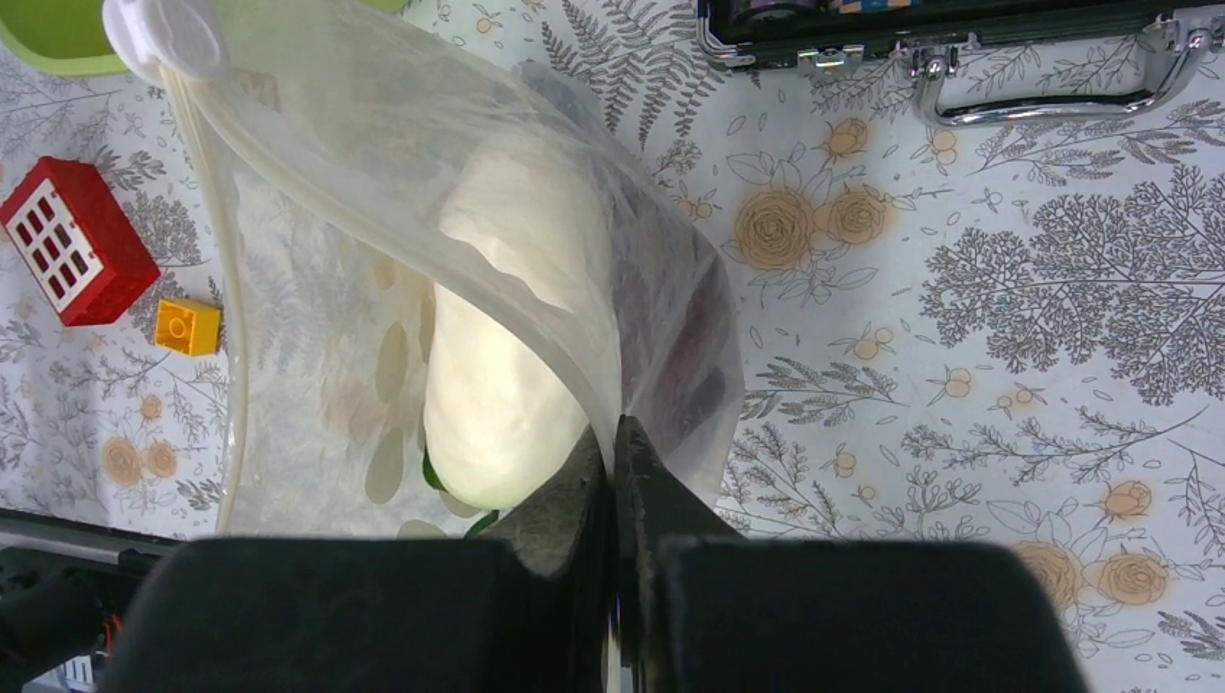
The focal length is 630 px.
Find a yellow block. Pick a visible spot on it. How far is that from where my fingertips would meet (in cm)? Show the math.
Where the fingertips would meet: pixel (614, 430), depth ≈ 14.9 cm
Yellow block: pixel (188, 325), depth ≈ 41.2 cm
Ahead = object depth - fingertip depth = 41.2 - 14.9 = 26.3 cm
Right of the fingertips ≈ -28.5 cm
Down from the fingertips ≈ -3.7 cm
Straight-line distance = sqrt(ahead^2 + right^2 + down^2) = sqrt(26.3^2 + (-28.5)^2 + (-3.7)^2) = 39.0 cm
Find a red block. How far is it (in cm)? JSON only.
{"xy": [75, 238], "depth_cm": 41.0}
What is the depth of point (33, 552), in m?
0.495
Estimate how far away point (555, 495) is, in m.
0.097
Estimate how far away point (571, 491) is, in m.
0.099
